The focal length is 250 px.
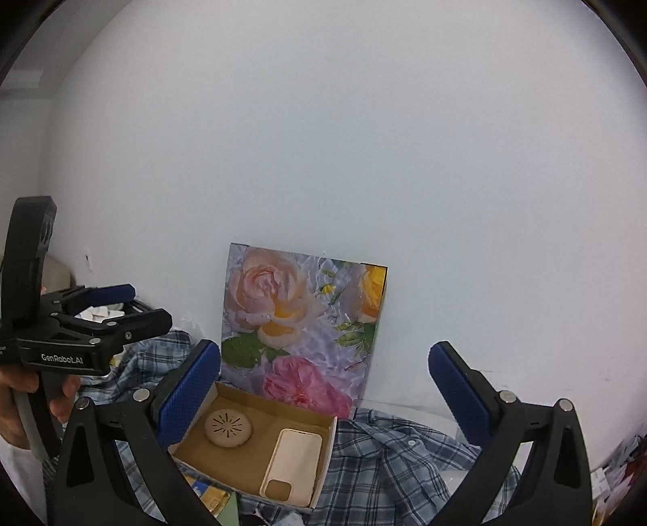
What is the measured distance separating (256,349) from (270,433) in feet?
0.523

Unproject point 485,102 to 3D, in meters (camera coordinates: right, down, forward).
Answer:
(0.270, -0.282, 0.277)

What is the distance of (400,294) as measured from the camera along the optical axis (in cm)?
39.7

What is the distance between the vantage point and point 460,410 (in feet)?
0.232

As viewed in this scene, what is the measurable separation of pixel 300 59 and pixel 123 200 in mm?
621

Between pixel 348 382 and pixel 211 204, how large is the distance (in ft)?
1.385

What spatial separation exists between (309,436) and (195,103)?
71.3 cm

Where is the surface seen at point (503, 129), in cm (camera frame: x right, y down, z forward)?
(29.9, -23.5, 28.1)

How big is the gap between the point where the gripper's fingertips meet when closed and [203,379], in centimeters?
6.7

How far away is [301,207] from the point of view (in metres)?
0.407

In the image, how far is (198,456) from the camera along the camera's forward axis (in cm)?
27.1

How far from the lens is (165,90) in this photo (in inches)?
16.71

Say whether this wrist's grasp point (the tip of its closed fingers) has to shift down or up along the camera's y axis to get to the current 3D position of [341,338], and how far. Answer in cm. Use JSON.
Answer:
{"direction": "down", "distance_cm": 7.1}

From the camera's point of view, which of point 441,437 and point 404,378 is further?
point 404,378

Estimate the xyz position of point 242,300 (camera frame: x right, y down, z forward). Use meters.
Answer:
(-0.151, 0.056, 0.443)

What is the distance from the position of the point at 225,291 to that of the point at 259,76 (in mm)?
437

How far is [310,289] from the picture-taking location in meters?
0.399

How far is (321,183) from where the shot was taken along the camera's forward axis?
389 mm

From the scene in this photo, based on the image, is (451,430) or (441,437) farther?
(451,430)

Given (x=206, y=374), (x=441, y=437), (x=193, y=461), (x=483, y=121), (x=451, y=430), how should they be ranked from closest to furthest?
(x=206, y=374)
(x=193, y=461)
(x=483, y=121)
(x=441, y=437)
(x=451, y=430)

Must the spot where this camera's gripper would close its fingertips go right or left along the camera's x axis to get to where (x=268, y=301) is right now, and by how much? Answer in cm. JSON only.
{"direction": "left", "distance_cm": 9.8}

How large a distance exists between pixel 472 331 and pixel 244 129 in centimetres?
56.2

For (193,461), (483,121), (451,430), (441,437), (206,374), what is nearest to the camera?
(206,374)

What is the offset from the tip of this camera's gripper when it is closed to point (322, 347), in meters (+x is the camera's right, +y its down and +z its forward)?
(-0.004, 0.090, 0.266)

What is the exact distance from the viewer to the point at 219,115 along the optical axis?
407 millimetres

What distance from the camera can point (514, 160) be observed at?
0.289 m

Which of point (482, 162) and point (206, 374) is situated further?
point (482, 162)
